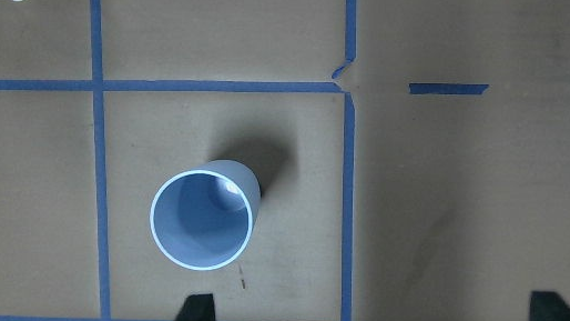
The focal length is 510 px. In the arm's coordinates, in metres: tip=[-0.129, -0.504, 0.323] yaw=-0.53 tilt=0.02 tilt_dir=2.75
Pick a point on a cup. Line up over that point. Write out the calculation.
Cup: at (205, 208)
Going straight down, the gripper lands at: (356, 136)
Offset right in the picture ≈ -0.142 m
Offset up in the picture ≈ -0.066 m
Picture right, in the arm's axes = (cos(yaw), sin(yaw)) = (cos(-0.53), sin(-0.53)) = (0.863, -0.506)
Picture up, in the arm's axes = (-sin(yaw), cos(yaw)) = (0.506, 0.863)
Move = offset right * picture right + offset up * picture up = -0.142 * (0.863, -0.506) + (-0.066) * (0.506, 0.863) = (-0.156, 0.015) m
New position = tip + move = (-0.129, -0.504) + (-0.156, 0.015) = (-0.285, -0.489) m
Distance to move = sqrt((-0.156)^2 + 0.015^2) = 0.157 m
Lined up to begin with (within 0.02 m)? 0.157 >= 0.02, so no
